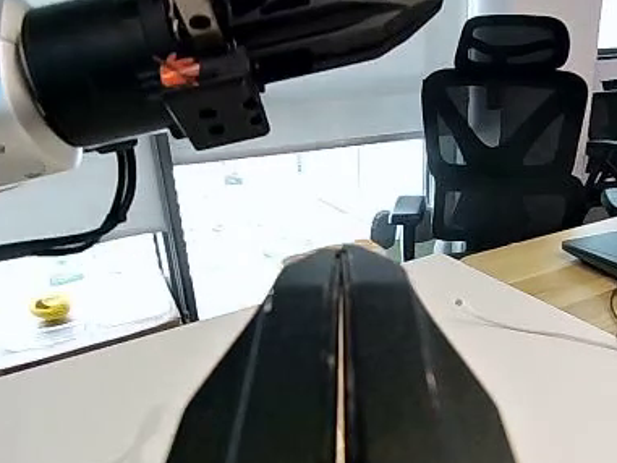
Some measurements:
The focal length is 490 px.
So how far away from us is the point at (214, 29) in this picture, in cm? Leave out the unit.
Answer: 16.7
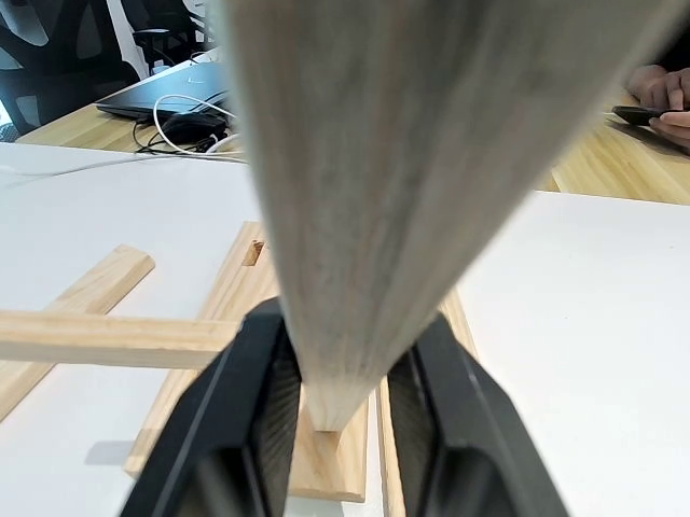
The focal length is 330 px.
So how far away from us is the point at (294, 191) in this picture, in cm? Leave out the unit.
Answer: 4.5
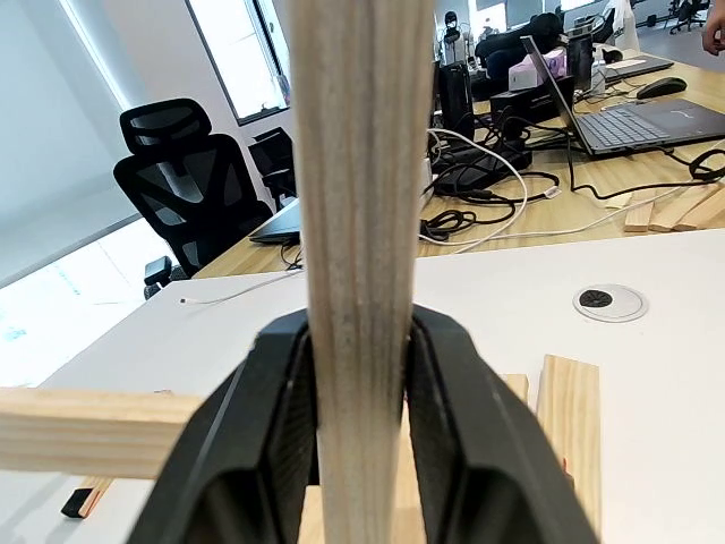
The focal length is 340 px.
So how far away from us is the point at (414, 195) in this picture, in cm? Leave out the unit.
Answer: 6.8
